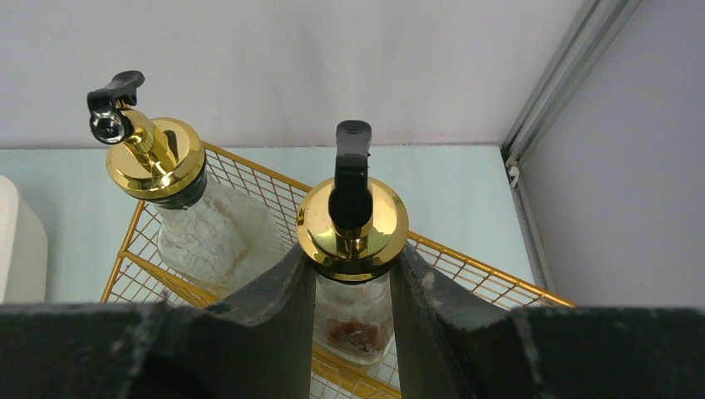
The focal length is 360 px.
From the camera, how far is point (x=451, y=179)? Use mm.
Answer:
489 mm
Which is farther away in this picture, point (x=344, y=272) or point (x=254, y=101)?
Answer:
point (x=254, y=101)
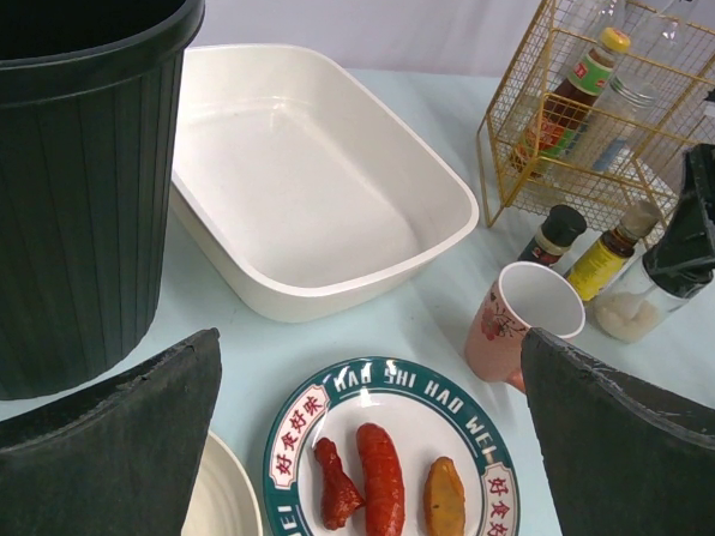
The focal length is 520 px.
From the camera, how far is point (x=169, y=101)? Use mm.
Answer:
277 mm
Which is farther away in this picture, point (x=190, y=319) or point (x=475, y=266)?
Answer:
point (x=475, y=266)
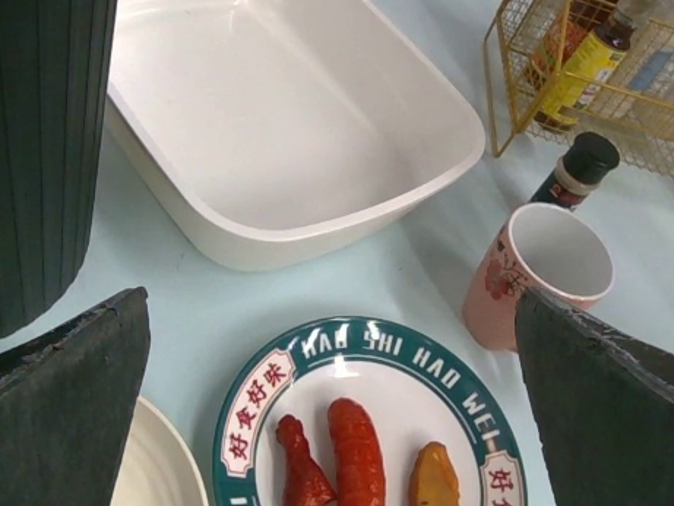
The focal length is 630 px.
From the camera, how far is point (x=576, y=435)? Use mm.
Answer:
114 mm
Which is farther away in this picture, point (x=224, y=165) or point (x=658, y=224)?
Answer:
point (x=658, y=224)
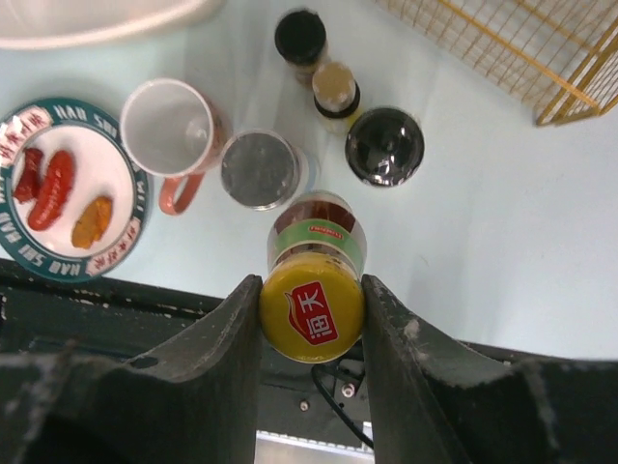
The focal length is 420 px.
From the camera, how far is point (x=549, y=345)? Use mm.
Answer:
432 mm
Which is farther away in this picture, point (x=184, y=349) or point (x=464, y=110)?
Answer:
point (x=464, y=110)
